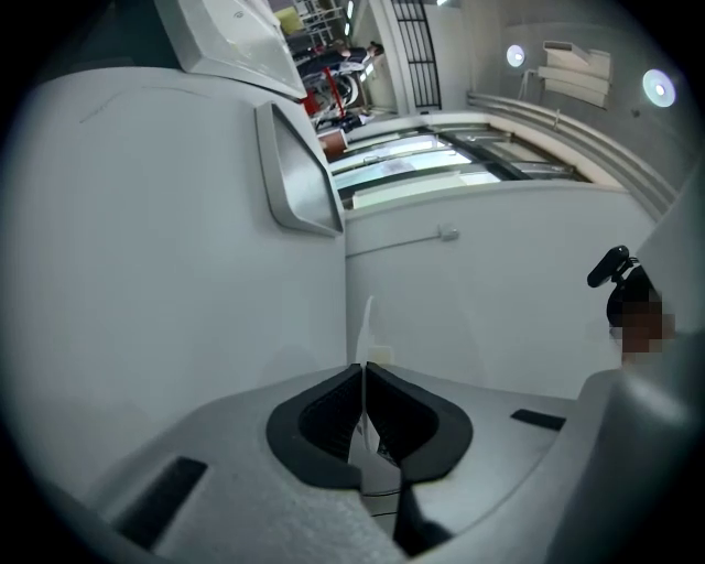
Tell me the distance from the viewpoint to the spot at pixel (x=226, y=379). (in mm) Format: JSON
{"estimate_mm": 120}

Depth estimate for the spot at pixel (x=430, y=366), please. (in mm) Format: JSON
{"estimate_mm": 517}

ok so the spot at pixel (x=229, y=221) and the tray at pixel (x=300, y=182), which one is further away from the camera in this shot
Format: JSON
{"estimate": "tray at pixel (x=300, y=182)"}

depth from camera for the spot at pixel (x=359, y=190)
(in mm) Format: JSON
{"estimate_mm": 1858}

Compare the spot at pixel (x=376, y=212) with the spot at pixel (x=392, y=316): which one is closer to the camera? Format: JSON
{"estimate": "spot at pixel (x=392, y=316)"}

200 mm: is the spot at pixel (x=402, y=361) farther than that from the camera? Format: JSON
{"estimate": true}

